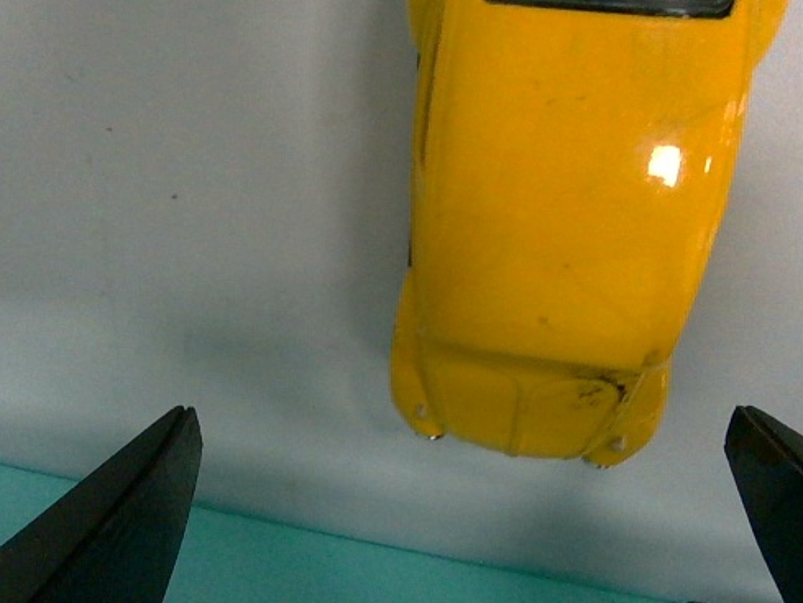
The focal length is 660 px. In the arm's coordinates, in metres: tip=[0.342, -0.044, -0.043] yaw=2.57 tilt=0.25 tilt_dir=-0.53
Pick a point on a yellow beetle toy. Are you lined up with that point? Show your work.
Yellow beetle toy: at (596, 13)
Spot straight below the gripper: (451, 412)
Error right in the image ≈ 0.012 m
Error up in the image ≈ 0.060 m
Image right, in the arm's axes = (cos(yaw), sin(yaw)) = (cos(2.57), sin(2.57)) = (-0.841, 0.541)
Image up, in the arm's axes = (-sin(yaw), cos(yaw)) = (-0.541, -0.841)
Move = error right * image right + error up * image up = 0.012 * (-0.841, 0.541) + 0.060 * (-0.541, -0.841) = (-0.043, -0.044) m
Goal = tip + move = (0.342, -0.044) + (-0.043, -0.044) = (0.299, -0.088) m
Distance to move = sqrt((-0.043)^2 + (-0.044)^2) = 0.062 m
Lined up (within 0.02 m)? 0.062 >= 0.02, so no
